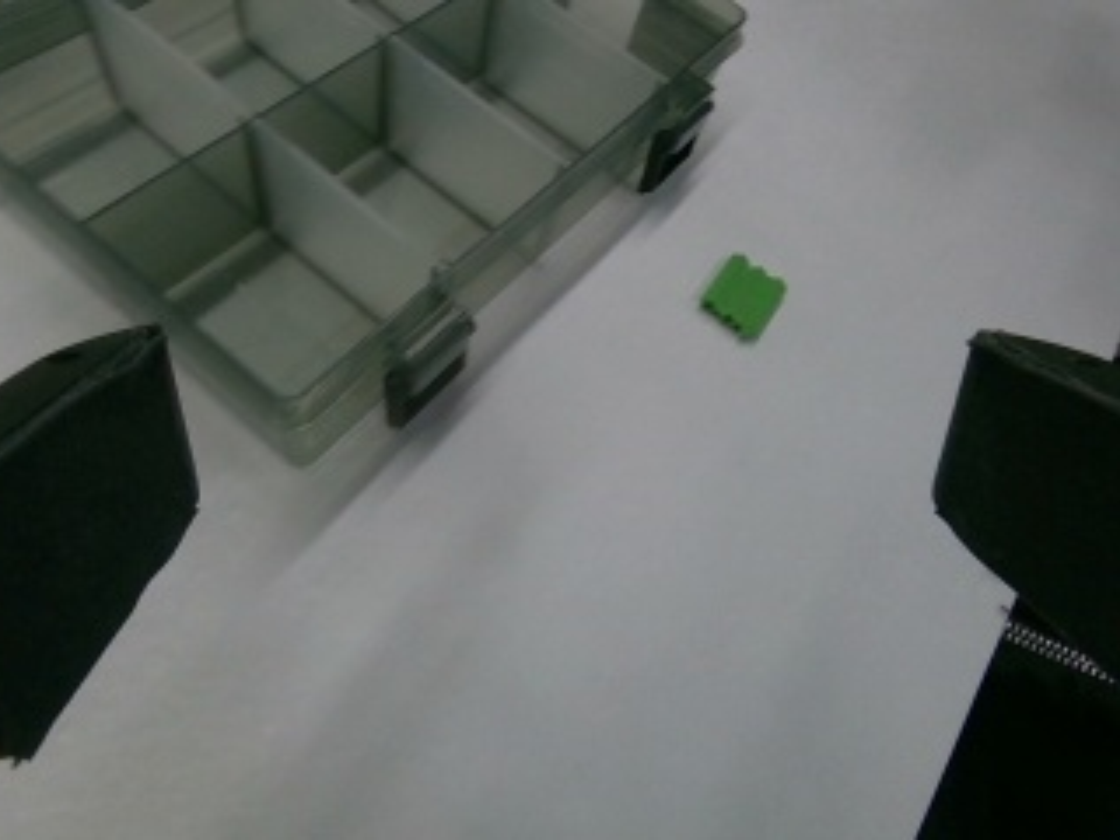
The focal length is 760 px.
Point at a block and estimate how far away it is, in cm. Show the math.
Location: (743, 295)
Endpoints: (715, 275), (771, 317)
Size in the image = sqrt((771 - 715)**2 + (317 - 275)**2) = 70 px
Physical size ~ 2.2 cm
Distance from the camera = focal length * physical size / size in the image = 760 * 2.2 / 70 = 23.9 cm
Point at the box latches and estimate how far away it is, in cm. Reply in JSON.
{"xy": [421, 372], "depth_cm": 17.9}
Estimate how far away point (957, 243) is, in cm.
27.2
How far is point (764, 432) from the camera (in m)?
0.220
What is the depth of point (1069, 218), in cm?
29.0
